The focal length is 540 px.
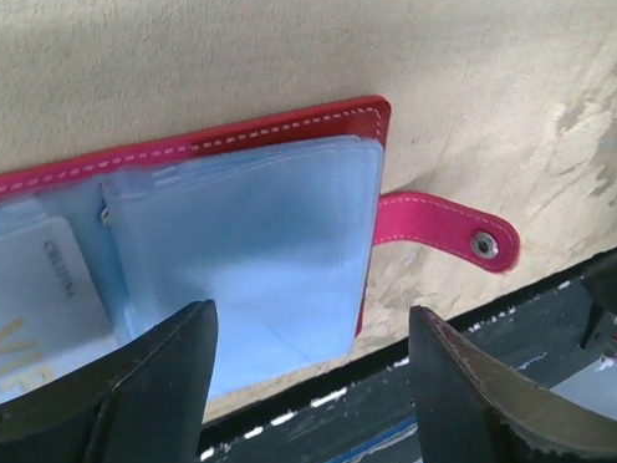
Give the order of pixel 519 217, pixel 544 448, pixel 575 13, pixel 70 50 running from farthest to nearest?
pixel 519 217 → pixel 575 13 → pixel 70 50 → pixel 544 448

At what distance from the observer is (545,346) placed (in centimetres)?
33.8

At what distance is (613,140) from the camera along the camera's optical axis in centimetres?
24.1

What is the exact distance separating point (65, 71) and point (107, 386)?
6.5 cm

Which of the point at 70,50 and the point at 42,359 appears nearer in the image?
the point at 70,50

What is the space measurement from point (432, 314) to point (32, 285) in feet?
0.312

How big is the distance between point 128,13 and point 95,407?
77 mm

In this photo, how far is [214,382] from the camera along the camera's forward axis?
0.586 feet

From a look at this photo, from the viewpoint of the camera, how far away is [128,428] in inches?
3.39

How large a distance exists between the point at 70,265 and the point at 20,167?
0.97 inches

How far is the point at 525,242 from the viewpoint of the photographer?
0.838 feet

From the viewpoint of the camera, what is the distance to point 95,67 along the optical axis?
11.4cm

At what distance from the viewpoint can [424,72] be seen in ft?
0.522

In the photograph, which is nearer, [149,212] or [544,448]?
[544,448]

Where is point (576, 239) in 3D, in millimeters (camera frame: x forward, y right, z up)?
(285, 148, -4)

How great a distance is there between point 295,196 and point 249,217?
0.53 inches

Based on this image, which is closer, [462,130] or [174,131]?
[174,131]

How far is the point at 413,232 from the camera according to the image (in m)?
0.191

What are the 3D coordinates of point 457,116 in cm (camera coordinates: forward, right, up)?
(17.7, 5.0, 3.9)

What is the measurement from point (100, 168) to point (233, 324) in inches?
2.46

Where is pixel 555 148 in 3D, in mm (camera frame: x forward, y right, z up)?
(221, 105, 35)

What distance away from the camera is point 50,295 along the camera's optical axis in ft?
0.426

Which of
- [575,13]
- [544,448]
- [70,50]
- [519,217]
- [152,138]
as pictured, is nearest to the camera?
[544,448]
